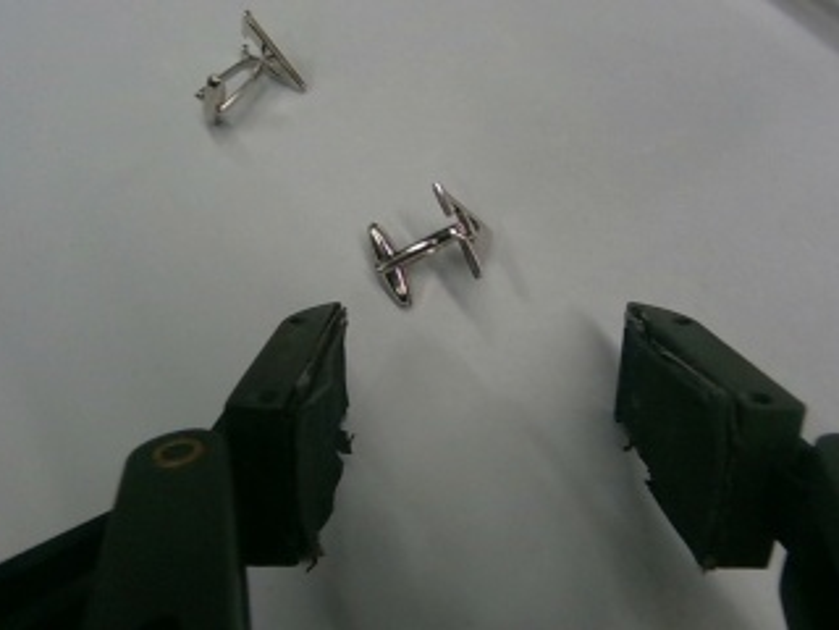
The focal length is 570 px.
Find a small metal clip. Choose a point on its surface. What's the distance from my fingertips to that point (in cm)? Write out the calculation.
Where the fingertips would meet: pixel (479, 347), depth ~ 11.2 cm
Small metal clip: pixel (271, 64), depth ~ 14.1 cm
Forward = object depth - fingertip depth = 14.1 - 11.2 = 2.9 cm
Right of the fingertips ~ -4.9 cm
Down from the fingertips ~ -6.8 cm
Total distance = sqrt(forward**2 + right**2 + down**2) = sqrt(2.9**2 + (-4.9)**2 + (-6.8)**2) = 8.9 cm
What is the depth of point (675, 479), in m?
0.076
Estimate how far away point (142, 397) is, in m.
0.120
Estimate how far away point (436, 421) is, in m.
0.113
